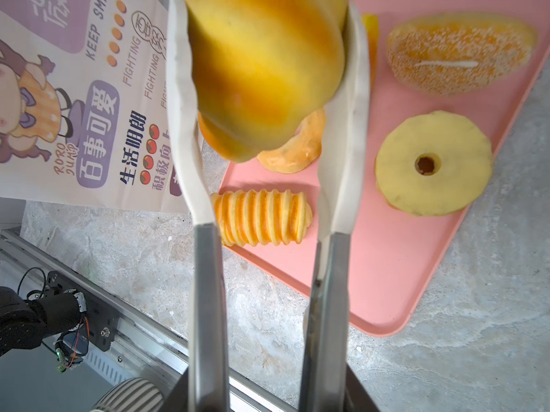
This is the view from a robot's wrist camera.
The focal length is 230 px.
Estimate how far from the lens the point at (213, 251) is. It's about 6.6 centimeters away.
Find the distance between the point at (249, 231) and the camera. Its depth is about 27.0 centimeters.
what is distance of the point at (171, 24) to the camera Roughly 7.4 centimeters from the viewpoint.
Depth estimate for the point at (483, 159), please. Around 20.2 centimeters.
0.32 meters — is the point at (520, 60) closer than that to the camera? yes
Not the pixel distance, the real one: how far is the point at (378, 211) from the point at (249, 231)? Around 14.8 centimeters, point to point.
